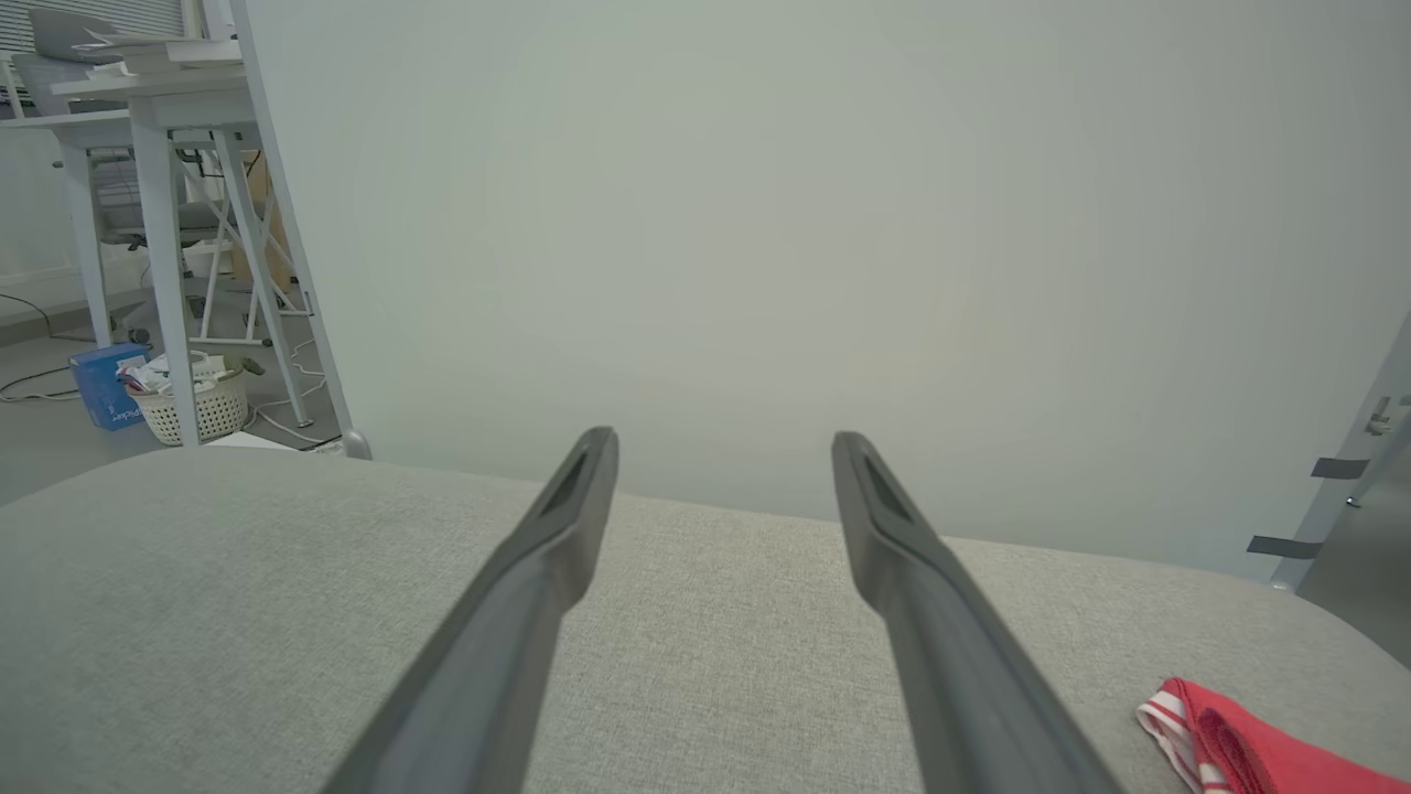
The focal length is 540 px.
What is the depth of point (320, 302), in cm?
74.5
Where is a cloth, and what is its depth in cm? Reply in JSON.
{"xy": [1231, 753], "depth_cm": 20.9}
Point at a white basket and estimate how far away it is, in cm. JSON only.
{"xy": [223, 406], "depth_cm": 131.4}
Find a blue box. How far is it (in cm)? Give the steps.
Location: (115, 411)
Endpoints: (105, 347), (125, 426)
Size in the image = sqrt((125 - 105)^2 + (426 - 347)^2) = 81 px
Physical size: about 22.6 cm
Distance from the camera = focal length * physical size / size in the image = 540 * 22.6 / 81 = 150.7 cm
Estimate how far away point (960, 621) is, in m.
0.068
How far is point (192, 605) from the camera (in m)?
0.315
